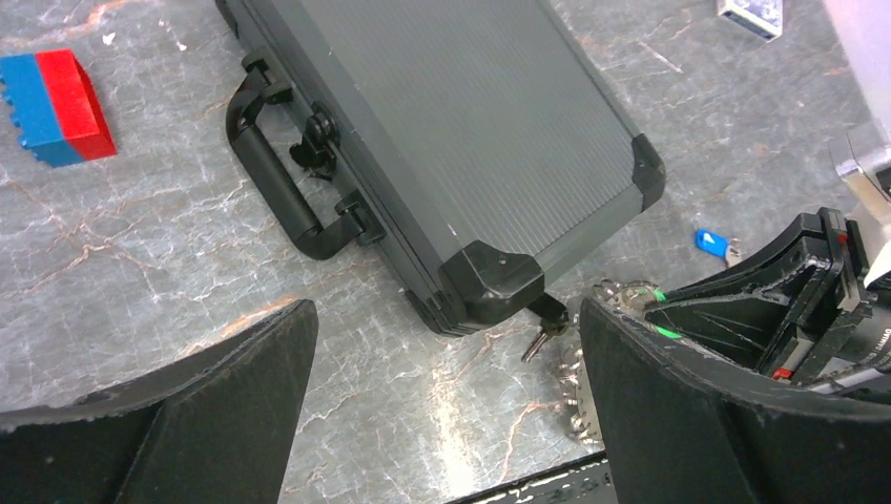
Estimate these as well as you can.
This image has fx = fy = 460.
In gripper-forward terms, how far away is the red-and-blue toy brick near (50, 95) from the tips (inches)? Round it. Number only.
7
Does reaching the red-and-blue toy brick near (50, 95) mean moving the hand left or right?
left
